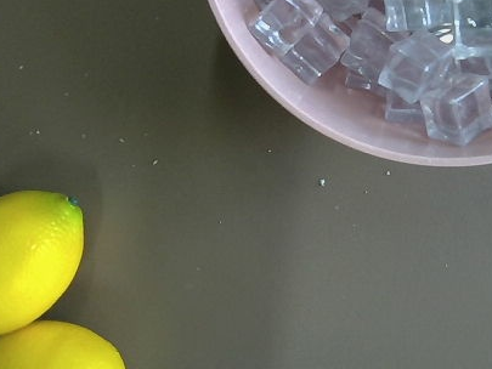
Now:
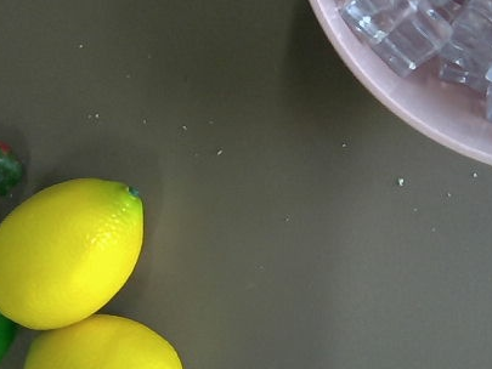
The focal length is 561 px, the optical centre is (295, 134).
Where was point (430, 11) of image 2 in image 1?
[332, 26]
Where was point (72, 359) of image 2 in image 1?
[16, 362]
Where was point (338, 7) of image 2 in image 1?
[247, 24]
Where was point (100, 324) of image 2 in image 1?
[42, 329]
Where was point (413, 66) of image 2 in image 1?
[320, 75]
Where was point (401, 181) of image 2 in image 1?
[323, 182]
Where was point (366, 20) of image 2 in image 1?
[275, 34]
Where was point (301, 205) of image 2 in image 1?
[233, 208]
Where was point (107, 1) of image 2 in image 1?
[45, 24]
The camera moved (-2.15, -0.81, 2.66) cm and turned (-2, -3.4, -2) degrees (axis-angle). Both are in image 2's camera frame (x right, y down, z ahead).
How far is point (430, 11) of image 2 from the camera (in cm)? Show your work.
Match in image 1: (332, 26)
Lens distortion: small
Without the rotation = (332, 26) rotated by (2, 3.4, 2) degrees = (370, 7)
Parallax in x = 370 - 430 = -60 px
Pixels from centre = 370 - 295 = 75 px
Depth = (focal length × move right - pixels from centre × move ahead) / parallax = (561 × (-2.15) - 75 × 2.66) / (-60) = (-1206.15 - 199.5) / (-60) = -1405.65 / (-60) = 23.4 cm
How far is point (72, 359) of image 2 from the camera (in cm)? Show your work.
Match in image 1: (16, 362)
Lens distortion: small
Without the rotation = (16, 362) rotated by (2, 3.4, 2) degrees = (53, 325)
Parallax in y = 325 - 359 = -34 px
Pixels from centre = 325 - 134 = 191 px
Depth = (focal length × move down - pixels from centre × move ahead) / parallax = (561 × (-0.81) - 191 × 2.66) / (-34) = (-454.41 - 508.06) / (-34) = -962.47 / (-34) = 28.3 cm
